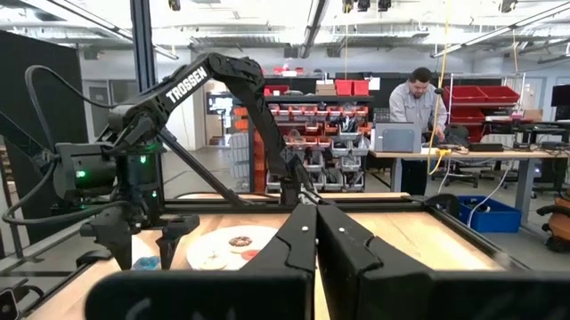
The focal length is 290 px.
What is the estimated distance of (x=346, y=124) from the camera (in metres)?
2.276

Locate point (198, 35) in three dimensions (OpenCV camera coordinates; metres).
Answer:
(-1.446, -2.098, 4.729)

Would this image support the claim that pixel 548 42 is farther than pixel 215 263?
Yes

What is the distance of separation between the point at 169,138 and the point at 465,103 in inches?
138.34

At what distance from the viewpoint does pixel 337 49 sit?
4872 mm

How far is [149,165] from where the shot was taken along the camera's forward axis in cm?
46.9

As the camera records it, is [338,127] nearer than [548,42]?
Yes

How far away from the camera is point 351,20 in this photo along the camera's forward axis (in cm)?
446.6

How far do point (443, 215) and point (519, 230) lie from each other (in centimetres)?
247.2

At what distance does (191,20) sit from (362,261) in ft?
16.848

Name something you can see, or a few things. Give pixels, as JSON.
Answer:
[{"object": "person", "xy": [419, 106]}]

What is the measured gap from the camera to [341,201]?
795 mm

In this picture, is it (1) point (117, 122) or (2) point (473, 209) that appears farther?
(2) point (473, 209)

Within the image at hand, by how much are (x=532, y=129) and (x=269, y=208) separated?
338.2 centimetres

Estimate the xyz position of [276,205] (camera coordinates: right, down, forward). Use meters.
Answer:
(-0.024, 0.118, 0.764)

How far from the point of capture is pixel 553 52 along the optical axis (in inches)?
184.13

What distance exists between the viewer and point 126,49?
476.1 centimetres

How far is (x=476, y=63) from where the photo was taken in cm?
485.6
